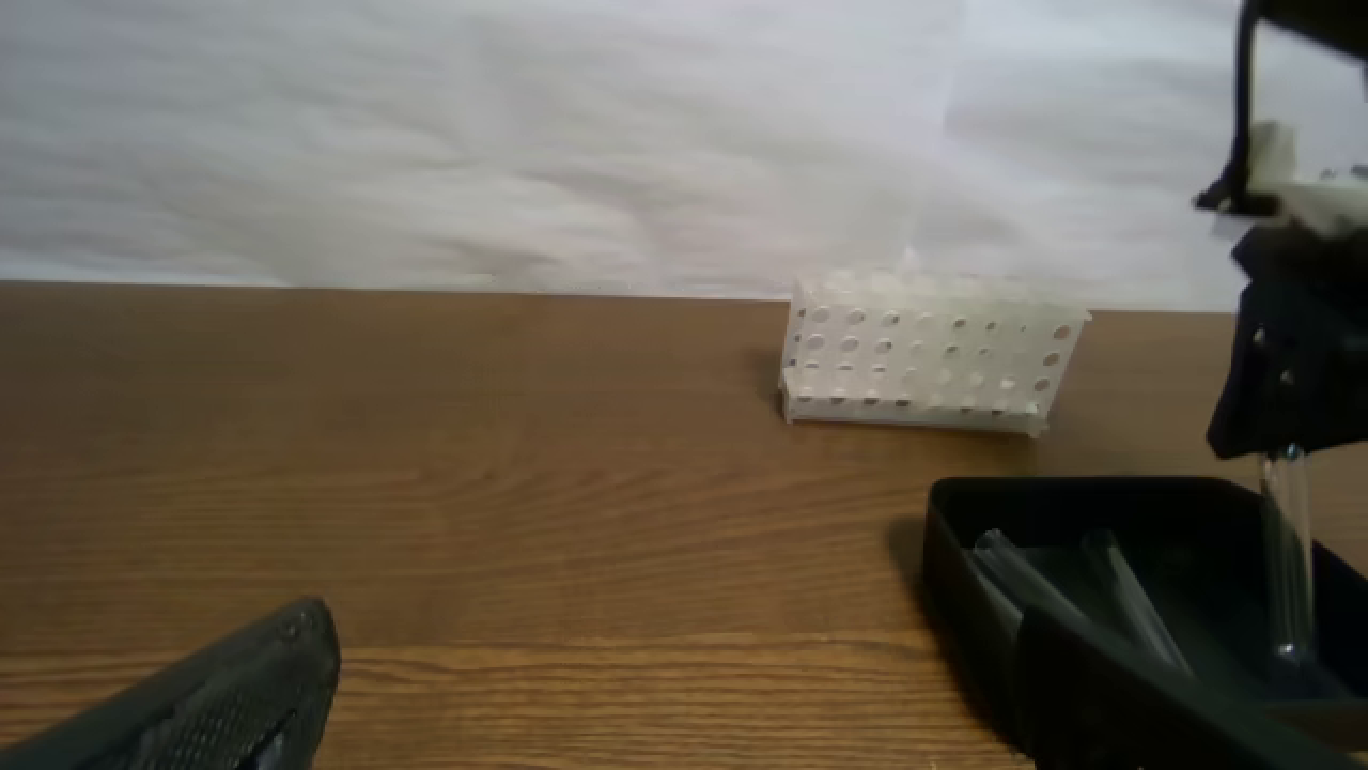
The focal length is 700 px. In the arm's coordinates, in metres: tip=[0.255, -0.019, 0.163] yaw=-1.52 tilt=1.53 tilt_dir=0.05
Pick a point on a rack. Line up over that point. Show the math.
Rack: pixel (922, 351)
Going straight down, the gripper lands: below the image
Error right in the image: about 0.153 m
Error up in the image: about 0.357 m
Image right, in the arm's axes = (cos(yaw), sin(yaw)) = (cos(-1.52), sin(-1.52)) = (0.051, -0.999)
Image up, in the arm's axes = (-sin(yaw), cos(yaw)) = (0.999, 0.051)
Move = error right * image right + error up * image up = 0.153 * (0.051, -0.999) + 0.357 * (0.999, 0.051) = (0.364, -0.135) m
Target = tip + move = (0.255, -0.019) + (0.364, -0.135) = (0.619, -0.154) m
Distance to move = sqrt(0.364^2 + (-0.135)^2) = 0.388 m
Already lined up (within 0.02 m)? 0.388 >= 0.02, so no
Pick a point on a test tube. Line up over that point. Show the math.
Test tube: pixel (1289, 567)
Going straight down, the gripper lands: below the image
Error right in the image: about 0.278 m
Error up in the image: about 0.182 m
Image right, in the arm's axes = (cos(yaw), sin(yaw)) = (cos(-1.52), sin(-1.52)) = (0.051, -0.999)
Image up, in the arm's axes = (-sin(yaw), cos(yaw)) = (0.999, 0.051)
Move = error right * image right + error up * image up = 0.278 * (0.051, -0.999) + 0.182 * (0.999, 0.051) = (0.196, -0.268) m
Target = tip + move = (0.255, -0.019) + (0.196, -0.268) = (0.451, -0.287) m
Distance to move = sqrt(0.196^2 + (-0.268)^2) = 0.332 m
Already lined up (within 0.02 m)? 0.332 >= 0.02, so no
